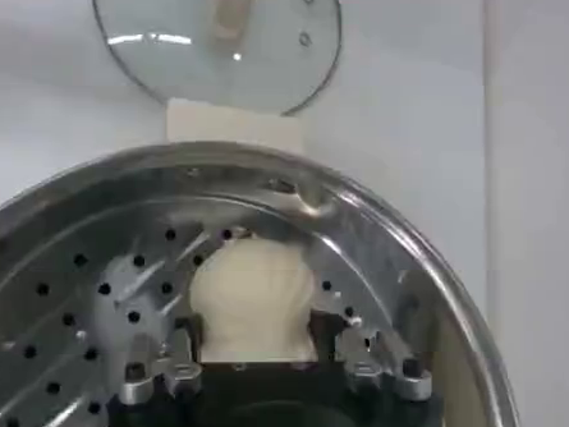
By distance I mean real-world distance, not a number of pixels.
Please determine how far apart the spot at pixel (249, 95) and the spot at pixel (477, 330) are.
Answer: 32.9 centimetres.
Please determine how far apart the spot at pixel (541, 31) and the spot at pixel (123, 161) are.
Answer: 53.6 centimetres.
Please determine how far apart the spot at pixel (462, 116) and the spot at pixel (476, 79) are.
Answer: 6.3 centimetres.
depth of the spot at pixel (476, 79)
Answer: 57.5 centimetres.
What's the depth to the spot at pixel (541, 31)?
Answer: 51.9 centimetres.
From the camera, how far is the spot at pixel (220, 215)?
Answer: 25.3 centimetres.
